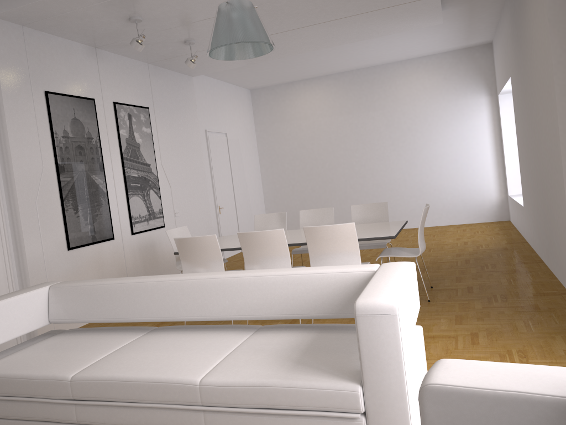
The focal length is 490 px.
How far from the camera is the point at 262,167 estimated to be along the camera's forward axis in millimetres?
11415

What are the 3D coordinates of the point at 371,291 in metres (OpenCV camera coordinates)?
(0.38, 0.38, 2.10)

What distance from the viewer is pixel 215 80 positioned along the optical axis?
9.73 m

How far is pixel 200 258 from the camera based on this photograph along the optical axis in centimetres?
486

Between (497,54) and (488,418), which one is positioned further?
(497,54)

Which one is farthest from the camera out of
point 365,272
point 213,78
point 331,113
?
point 331,113

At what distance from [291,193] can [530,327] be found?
7.73 m

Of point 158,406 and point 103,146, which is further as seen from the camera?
point 103,146

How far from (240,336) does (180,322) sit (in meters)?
2.60

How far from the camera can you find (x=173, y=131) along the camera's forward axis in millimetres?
7785

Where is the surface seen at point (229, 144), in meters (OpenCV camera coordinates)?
(-1.09, -1.19, 10.04)

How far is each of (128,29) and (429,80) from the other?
6457 millimetres

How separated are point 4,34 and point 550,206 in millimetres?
5867

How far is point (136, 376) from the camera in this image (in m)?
2.37

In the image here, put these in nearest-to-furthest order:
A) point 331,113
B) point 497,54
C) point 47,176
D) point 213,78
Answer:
1. point 47,176
2. point 497,54
3. point 213,78
4. point 331,113

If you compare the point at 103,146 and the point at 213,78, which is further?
the point at 213,78

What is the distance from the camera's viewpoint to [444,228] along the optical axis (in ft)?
31.9

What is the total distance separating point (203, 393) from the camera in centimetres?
223

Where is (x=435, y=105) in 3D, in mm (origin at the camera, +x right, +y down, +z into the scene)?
(3125, -1977, 10020)

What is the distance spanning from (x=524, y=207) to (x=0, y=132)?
6.82 meters

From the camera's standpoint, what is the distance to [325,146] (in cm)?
1087

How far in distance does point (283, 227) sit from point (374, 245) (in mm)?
1371

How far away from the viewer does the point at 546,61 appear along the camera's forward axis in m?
4.49
